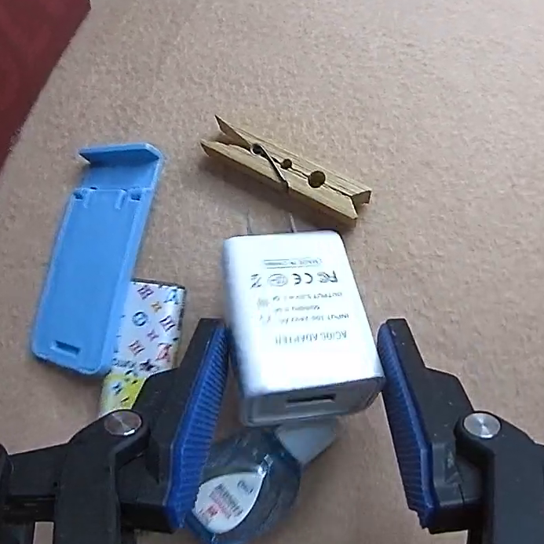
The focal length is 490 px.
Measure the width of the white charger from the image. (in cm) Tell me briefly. I'd put it at 3.2 cm.
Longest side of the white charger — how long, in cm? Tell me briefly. Looks like 4.8 cm.
